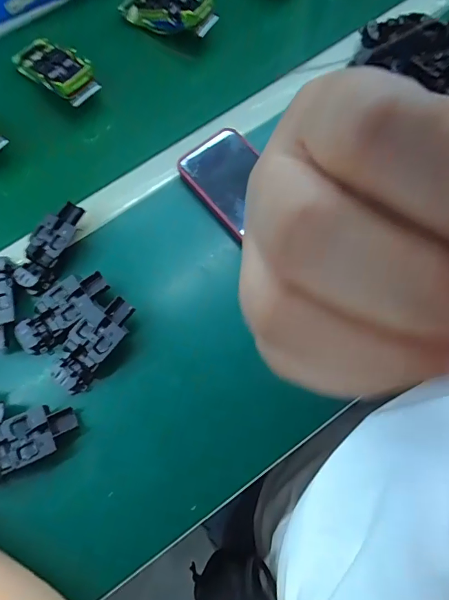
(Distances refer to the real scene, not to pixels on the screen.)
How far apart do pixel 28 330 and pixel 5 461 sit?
11.8 centimetres

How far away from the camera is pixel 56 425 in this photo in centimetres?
35.8

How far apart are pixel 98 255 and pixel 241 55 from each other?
20.23 inches

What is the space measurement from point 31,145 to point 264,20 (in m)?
0.364

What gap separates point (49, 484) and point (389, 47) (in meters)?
0.552

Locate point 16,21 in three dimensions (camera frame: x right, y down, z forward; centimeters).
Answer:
(-26.7, -35.6, 50.2)

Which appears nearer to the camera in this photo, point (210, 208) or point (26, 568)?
point (26, 568)

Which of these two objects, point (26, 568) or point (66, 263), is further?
point (66, 263)

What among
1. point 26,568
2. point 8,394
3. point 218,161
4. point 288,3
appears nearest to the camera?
point 26,568

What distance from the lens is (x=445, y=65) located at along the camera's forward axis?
1.417 feet

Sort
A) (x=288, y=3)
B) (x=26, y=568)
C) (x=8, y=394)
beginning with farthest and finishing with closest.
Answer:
(x=288, y=3) > (x=8, y=394) > (x=26, y=568)

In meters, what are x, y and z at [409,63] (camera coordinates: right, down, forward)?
(0.199, -0.255, 0.435)

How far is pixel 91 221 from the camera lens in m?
0.430

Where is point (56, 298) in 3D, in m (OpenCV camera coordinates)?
(-0.163, -0.001, 0.379)

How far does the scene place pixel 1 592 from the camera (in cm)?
28.8

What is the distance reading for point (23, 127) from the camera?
0.529 m

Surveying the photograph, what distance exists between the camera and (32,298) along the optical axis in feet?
1.328

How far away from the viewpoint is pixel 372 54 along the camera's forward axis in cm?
44.3

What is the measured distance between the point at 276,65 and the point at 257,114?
31.9 centimetres

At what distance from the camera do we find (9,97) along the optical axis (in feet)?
1.677

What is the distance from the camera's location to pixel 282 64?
0.744 meters

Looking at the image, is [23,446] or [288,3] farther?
[288,3]

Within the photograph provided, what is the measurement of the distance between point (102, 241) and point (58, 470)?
0.763 ft
